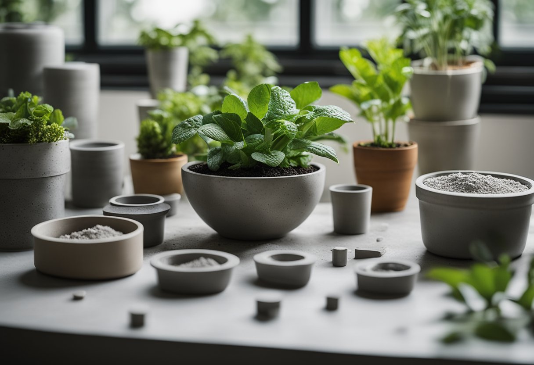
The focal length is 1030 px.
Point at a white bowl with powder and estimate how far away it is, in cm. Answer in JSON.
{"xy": [88, 247], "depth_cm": 132.7}
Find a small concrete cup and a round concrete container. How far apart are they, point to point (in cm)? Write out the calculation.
Small concrete cup: pixel (351, 207), depth ≈ 155.2 cm
Round concrete container: pixel (253, 202), depth ≈ 145.3 cm
Difference across the image ≈ 14.6 cm
Depth difference = 155.2 − 145.3 = 9.9 cm
Distance = √(difference across the image² + depth difference²) = √(14.6² + 9.9²) = 17.6 cm
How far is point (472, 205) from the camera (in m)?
1.391
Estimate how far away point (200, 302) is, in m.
1.281
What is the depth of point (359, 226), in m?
1.560
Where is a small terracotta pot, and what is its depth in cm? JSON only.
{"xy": [386, 174], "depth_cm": 170.0}
